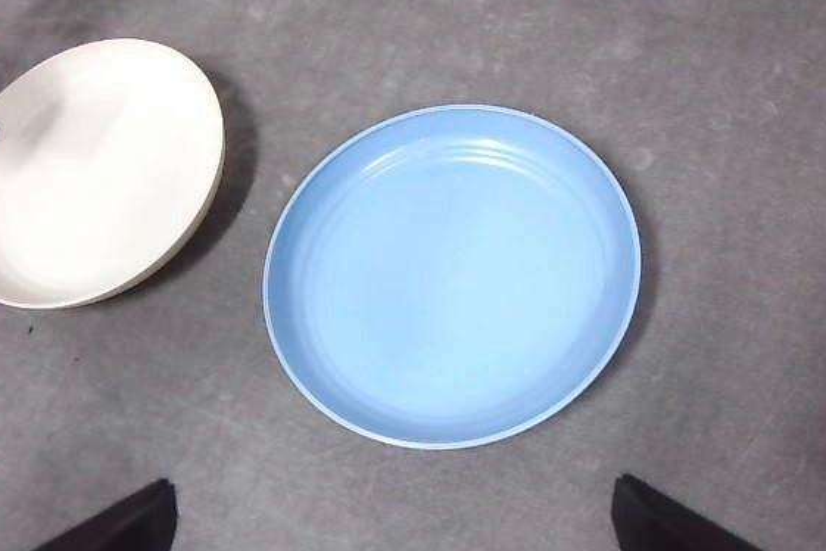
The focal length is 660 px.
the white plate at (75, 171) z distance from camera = 46 centimeters
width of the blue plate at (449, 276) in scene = 20 centimeters
